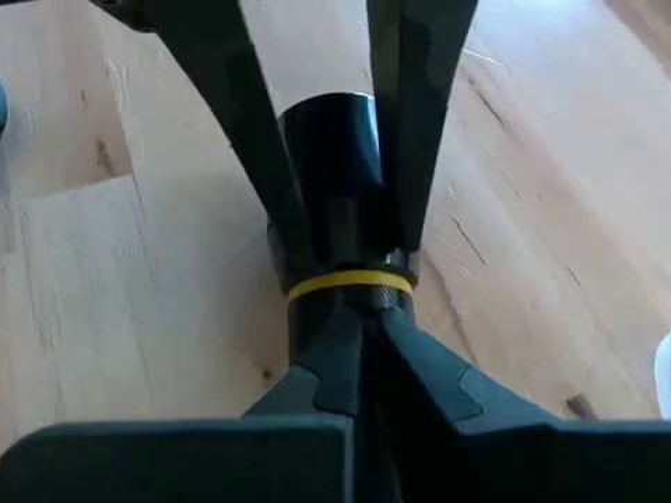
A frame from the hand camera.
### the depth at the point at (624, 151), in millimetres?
Roughly 201 millimetres.

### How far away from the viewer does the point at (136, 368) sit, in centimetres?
Depth: 14.1 centimetres.

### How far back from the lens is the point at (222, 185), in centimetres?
Around 17.9 centimetres.

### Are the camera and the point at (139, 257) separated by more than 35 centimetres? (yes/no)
No.

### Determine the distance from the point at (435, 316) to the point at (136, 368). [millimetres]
Just about 100 millimetres.

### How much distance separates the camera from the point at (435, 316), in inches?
Close to 6.2 inches.

